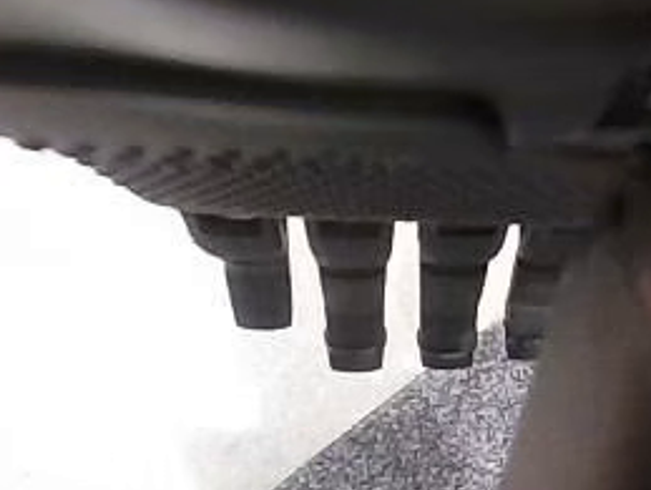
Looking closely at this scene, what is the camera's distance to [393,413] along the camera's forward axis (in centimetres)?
50.5

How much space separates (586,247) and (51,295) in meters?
0.500

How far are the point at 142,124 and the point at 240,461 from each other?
45.1cm

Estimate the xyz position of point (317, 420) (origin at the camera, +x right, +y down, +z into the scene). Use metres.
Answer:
(-0.005, 0.119, 0.508)

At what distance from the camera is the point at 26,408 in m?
0.502

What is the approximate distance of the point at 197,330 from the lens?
52.7 centimetres

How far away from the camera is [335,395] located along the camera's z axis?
1.689ft

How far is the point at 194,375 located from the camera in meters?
0.515

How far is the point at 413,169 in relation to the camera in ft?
0.246

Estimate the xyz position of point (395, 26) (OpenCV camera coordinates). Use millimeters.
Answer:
(5, -15, 60)

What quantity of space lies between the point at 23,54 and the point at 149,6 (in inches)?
0.47

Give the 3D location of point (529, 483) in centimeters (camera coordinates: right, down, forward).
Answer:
(2.4, 2.8, 8.5)

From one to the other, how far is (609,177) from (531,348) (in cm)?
11.4

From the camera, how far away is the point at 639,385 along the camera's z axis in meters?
0.064

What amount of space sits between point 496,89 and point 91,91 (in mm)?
33

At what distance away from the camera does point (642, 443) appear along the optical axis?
0.063 metres

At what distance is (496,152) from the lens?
68 mm
